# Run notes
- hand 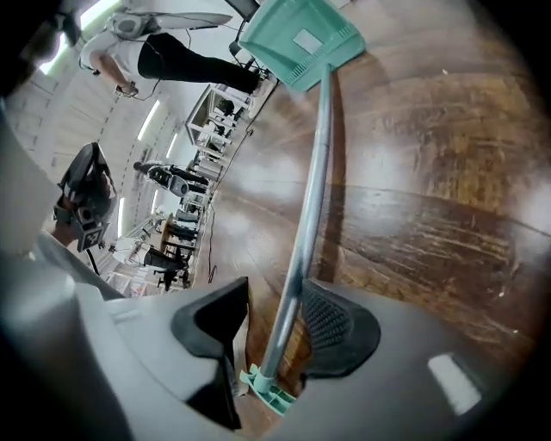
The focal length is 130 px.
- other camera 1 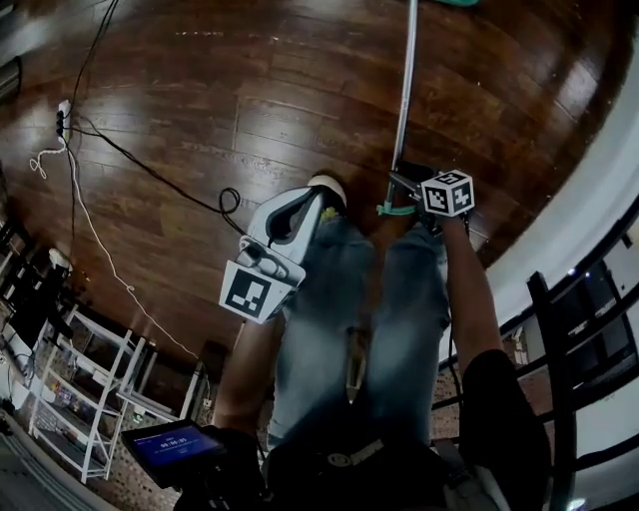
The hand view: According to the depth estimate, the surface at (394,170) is 85 mm from the camera.
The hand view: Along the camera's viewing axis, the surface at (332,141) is 154 mm out.
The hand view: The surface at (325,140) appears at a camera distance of 147 mm.
